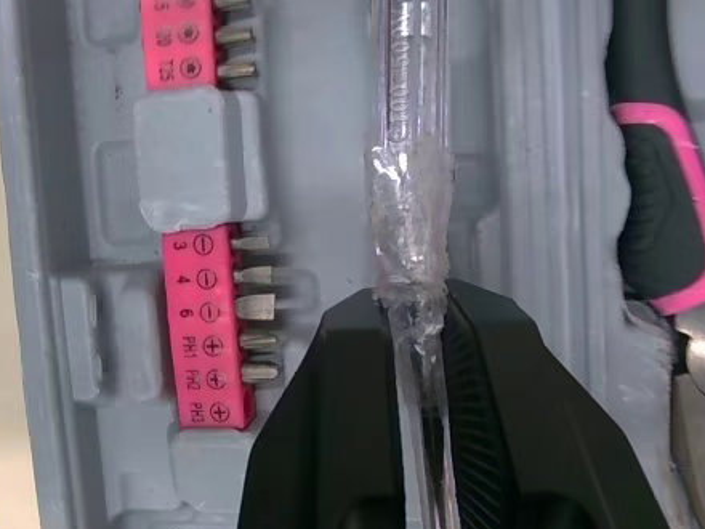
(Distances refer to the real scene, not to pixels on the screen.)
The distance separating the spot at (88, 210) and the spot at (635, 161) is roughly 127 millimetres.
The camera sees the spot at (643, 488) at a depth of 62 millimetres.
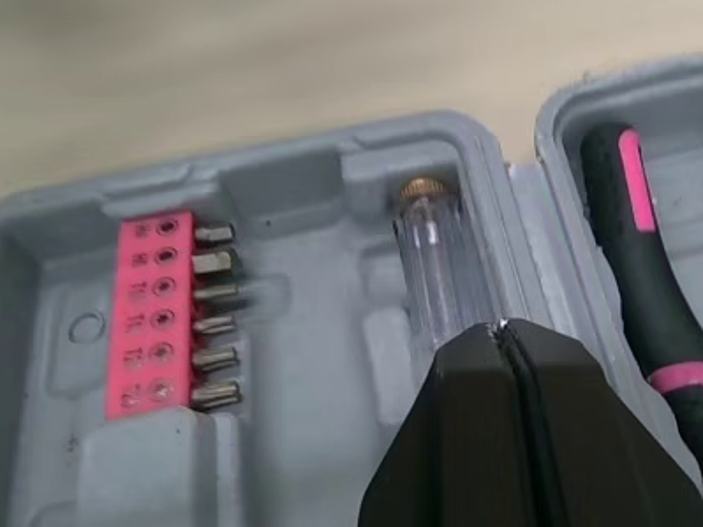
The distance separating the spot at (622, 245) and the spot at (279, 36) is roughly 125 millimetres.
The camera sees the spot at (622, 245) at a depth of 133 millimetres.
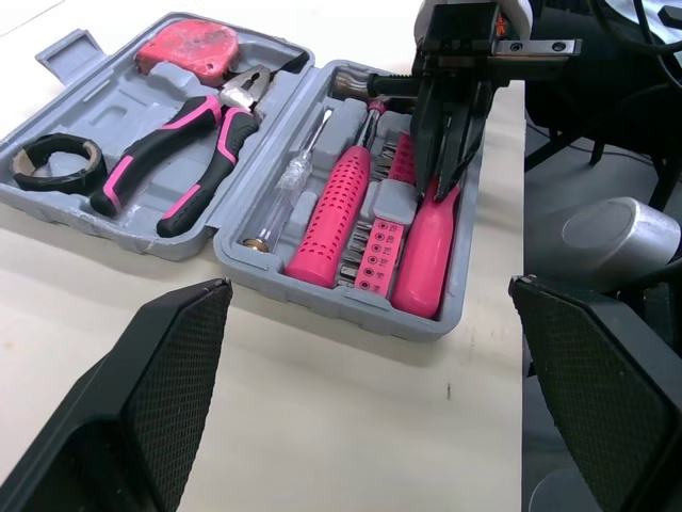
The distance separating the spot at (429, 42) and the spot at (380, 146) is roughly 68 millimetres.
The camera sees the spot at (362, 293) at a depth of 191 millimetres.
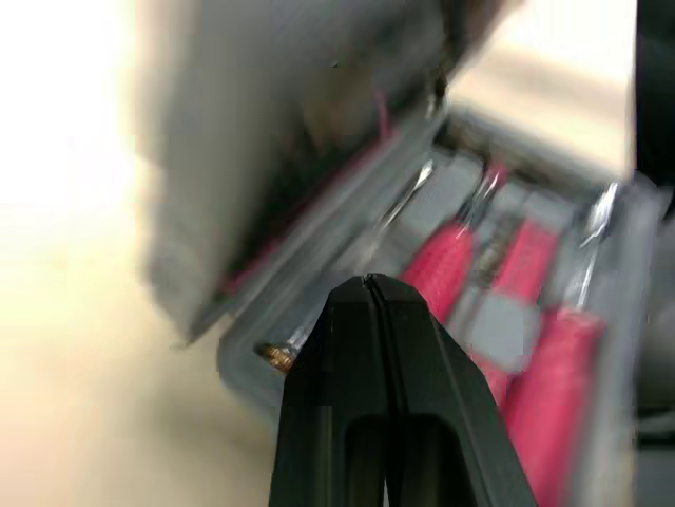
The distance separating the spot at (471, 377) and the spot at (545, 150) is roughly 217 millimetres.
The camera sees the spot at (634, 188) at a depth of 224 millimetres.
